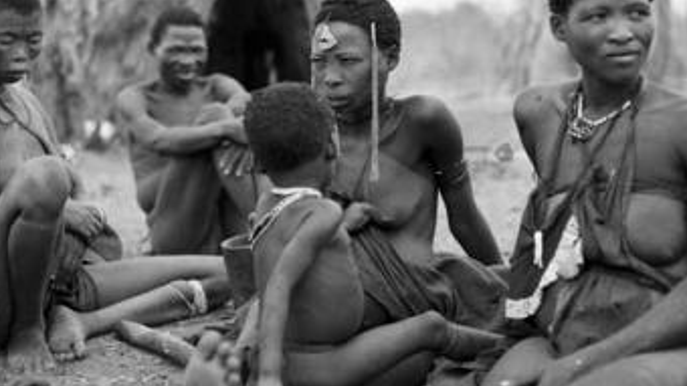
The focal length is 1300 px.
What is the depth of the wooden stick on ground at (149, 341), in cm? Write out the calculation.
Opposite edges: (116, 323), (191, 356)
Actual size ≈ 25.9 cm
Size in the image = √((191 - 116)² + (356 - 323)²) = 82 px
Depth = focal length · actual size / size in the image = 1300 · 25.9 / 82 = 410.6 cm
